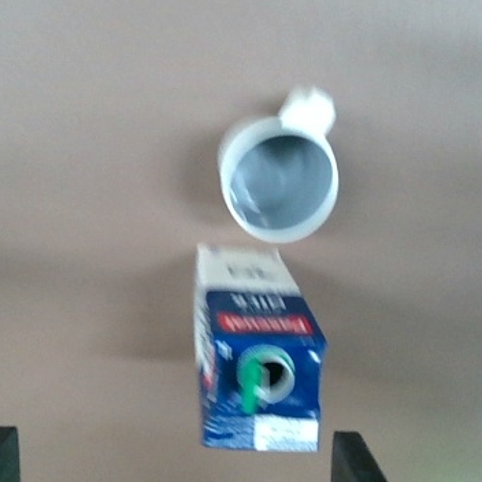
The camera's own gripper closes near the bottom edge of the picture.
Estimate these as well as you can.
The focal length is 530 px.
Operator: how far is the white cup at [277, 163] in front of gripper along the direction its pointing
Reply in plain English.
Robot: The remaining forward travel before the fingers are even with the white cup at [277, 163] is 32.1 centimetres.
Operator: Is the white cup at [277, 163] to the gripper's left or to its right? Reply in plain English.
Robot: The white cup at [277, 163] is positioned to the gripper's right.
